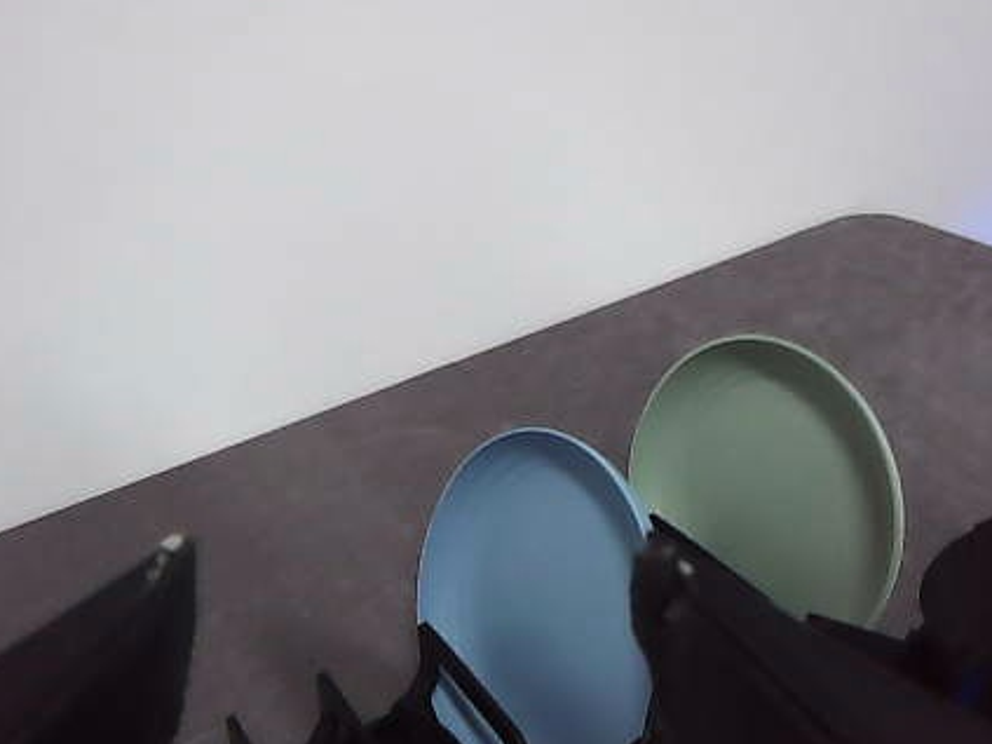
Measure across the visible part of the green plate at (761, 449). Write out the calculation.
Real size ≈ 17.6 cm
Edge pixels: (662, 378), (899, 554)
Size in the image = √((899 - 662)² + (554 - 378)²) = 295 px
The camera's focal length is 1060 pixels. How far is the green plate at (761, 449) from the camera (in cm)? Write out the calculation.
Depth = focal length × real size / size in the image = 1060 × 17.6 / 295 = 63.2 cm
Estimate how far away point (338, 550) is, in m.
0.80
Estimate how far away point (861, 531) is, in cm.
56.6
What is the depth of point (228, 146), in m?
0.81
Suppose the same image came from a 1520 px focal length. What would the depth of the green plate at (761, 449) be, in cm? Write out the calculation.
Depth = focal length × real size / size in the image = 1520 × 17.6 / 295 = 90.7 cm
